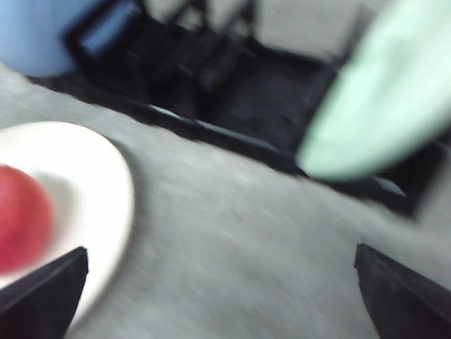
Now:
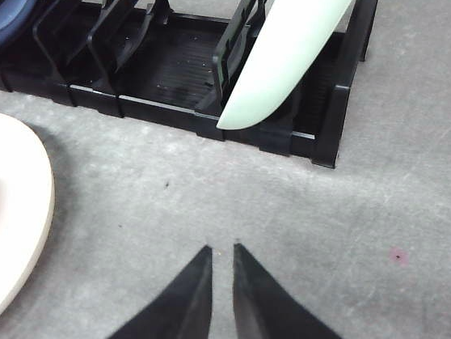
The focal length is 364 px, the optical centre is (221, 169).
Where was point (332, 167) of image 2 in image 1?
[412, 219]
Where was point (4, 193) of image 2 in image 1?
[81, 204]
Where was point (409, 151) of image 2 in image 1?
out of view
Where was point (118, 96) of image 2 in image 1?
[196, 121]
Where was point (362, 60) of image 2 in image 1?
hidden
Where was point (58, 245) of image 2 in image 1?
[128, 262]
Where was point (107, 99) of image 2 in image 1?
[185, 122]
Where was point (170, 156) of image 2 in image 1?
[242, 187]
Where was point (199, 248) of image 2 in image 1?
[267, 287]
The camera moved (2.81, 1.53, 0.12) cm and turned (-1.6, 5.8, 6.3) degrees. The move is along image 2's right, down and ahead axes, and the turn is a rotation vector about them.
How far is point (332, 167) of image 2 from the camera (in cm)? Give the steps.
Same point in image 1: (412, 219)
Lens distortion: small
With the camera's turn undone = (412, 219) rotated by (1.6, -5.8, -6.3) degrees = (370, 188)
Disparity in x = 370 - 332 = 38 px
Pixels from centre = 370 - 221 = 149 px
Depth = (focal length · move right - pixels from centre · move ahead) / disparity = (364 · 2.81 - 149 · 0.12) / 38 = (1022.84 - 17.88) / 38 = 1004.96 / 38 = 26.4 cm
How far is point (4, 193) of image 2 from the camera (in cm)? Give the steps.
Same point in image 1: (81, 204)
Lens distortion: small
With the camera's turn undone = (81, 204) rotated by (1.6, -5.8, -6.3) degrees = (42, 213)
Disparity in x = 42 - 4 = 38 px
Pixels from centre = 42 - 221 = -179 px
Depth = (focal length · move right - pixels from centre · move ahead) / disparity = (364 · 2.81 - (-179) · 0.12) / 38 = (1022.84 - (-21.48)) / 38 = 1044.32 / 38 = 27.5 cm
